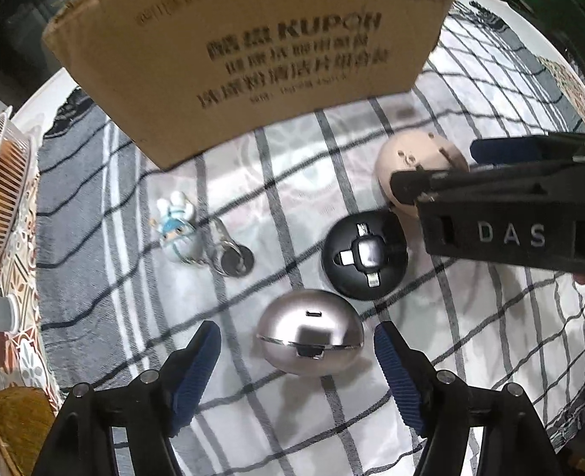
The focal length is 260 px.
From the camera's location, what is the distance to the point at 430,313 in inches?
6.23

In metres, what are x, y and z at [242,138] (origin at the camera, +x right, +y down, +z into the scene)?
(-0.039, -0.078, 0.192)

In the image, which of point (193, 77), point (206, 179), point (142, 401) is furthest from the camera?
point (206, 179)

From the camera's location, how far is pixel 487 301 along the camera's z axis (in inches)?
6.17

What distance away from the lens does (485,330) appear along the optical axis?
0.498ft

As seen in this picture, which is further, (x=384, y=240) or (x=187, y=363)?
(x=384, y=240)

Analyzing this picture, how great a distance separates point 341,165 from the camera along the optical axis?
0.185 metres

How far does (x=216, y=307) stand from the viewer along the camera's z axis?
165 mm

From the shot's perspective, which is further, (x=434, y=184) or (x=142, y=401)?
(x=434, y=184)

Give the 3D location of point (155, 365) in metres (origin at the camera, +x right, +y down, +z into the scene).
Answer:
(-0.098, 0.088, 0.150)

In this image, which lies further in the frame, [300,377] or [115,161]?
[115,161]

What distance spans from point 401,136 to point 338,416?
194 mm

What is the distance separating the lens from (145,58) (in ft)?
0.293

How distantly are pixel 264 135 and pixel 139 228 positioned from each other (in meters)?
0.118

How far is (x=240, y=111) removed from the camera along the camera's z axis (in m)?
0.162

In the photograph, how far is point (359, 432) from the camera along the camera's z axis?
0.140 m

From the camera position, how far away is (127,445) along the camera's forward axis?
5.44 inches

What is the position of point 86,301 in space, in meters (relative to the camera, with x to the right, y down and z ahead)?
(-0.177, 0.050, 0.168)

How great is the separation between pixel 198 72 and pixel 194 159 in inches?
3.32

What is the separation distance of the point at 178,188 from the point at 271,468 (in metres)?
0.224

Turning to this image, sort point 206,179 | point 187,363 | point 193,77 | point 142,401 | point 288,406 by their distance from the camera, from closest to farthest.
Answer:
point 142,401 < point 187,363 < point 193,77 < point 288,406 < point 206,179

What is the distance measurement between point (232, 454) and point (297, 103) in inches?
10.43

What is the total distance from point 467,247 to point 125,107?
6.74 inches
